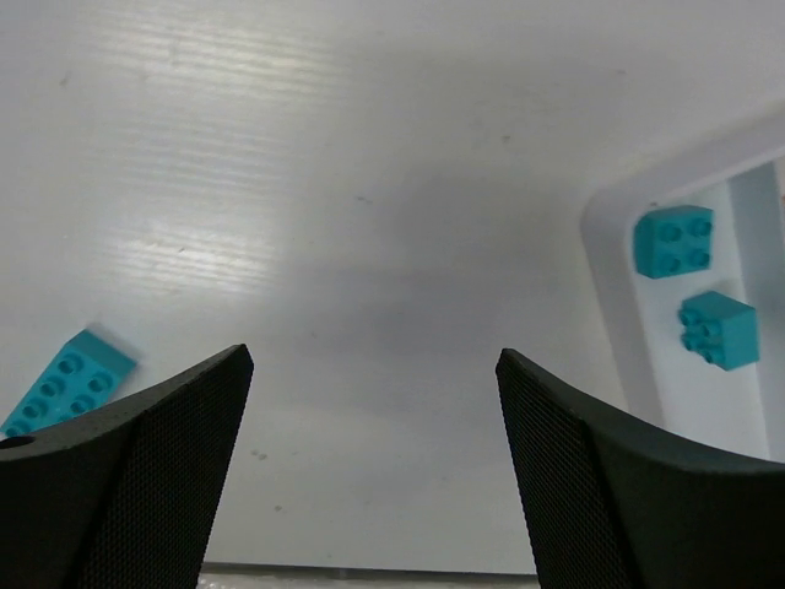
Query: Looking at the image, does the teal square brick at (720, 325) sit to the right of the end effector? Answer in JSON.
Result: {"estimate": true}
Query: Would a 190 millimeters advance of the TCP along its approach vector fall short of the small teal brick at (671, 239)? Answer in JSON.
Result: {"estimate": false}
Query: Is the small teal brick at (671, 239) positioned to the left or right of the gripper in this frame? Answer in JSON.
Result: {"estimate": "right"}
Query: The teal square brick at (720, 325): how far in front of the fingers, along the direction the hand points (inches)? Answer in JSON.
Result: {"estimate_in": 2.5}
